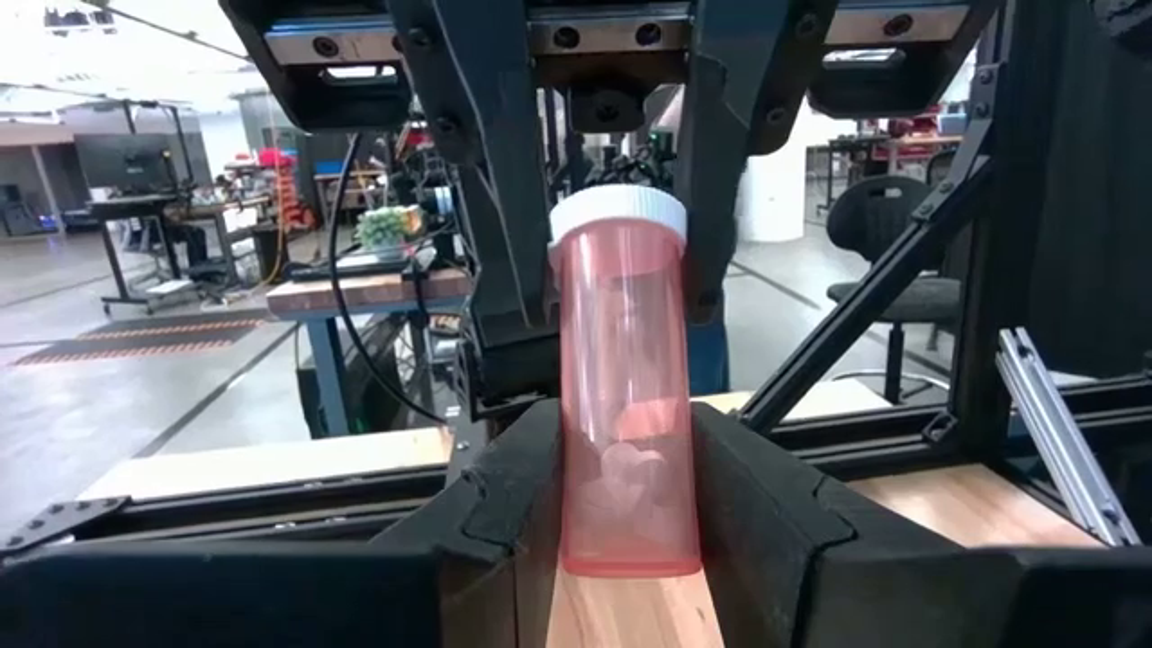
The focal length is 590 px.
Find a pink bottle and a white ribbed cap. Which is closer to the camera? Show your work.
Pink bottle: pixel (630, 539), depth ~ 8.8 cm
White ribbed cap: pixel (609, 200), depth ~ 10.9 cm
Compare the depths: 8.8 < 10.9
Closer to the camera: pink bottle
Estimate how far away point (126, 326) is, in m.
4.427
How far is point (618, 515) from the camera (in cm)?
9.0
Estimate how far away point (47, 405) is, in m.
2.959
